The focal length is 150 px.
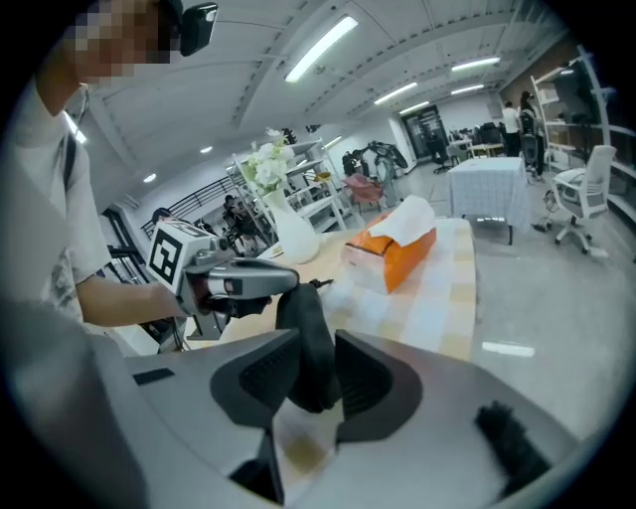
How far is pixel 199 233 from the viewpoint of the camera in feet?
0.568

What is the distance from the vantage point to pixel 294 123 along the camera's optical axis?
2.913m

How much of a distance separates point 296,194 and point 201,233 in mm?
2535

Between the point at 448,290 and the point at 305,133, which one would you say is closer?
the point at 448,290

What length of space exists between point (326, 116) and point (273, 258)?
4536mm

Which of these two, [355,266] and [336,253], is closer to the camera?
[355,266]

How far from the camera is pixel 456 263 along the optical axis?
17.0 cm

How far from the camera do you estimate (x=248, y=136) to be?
262.7cm

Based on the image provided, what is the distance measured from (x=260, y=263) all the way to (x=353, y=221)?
3.029 metres

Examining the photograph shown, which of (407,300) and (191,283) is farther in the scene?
(407,300)

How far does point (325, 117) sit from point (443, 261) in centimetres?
474.8

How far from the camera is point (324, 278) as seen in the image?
302 mm

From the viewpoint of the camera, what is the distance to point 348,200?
11.059 feet

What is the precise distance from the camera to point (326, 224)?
295.4 cm

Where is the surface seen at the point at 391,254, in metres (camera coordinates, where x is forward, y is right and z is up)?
(0.174, 0.087, 0.002)

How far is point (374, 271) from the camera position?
18.6 cm

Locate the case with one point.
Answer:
[304,319]

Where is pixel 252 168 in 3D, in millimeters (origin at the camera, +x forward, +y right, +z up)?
(286, -149, 193)
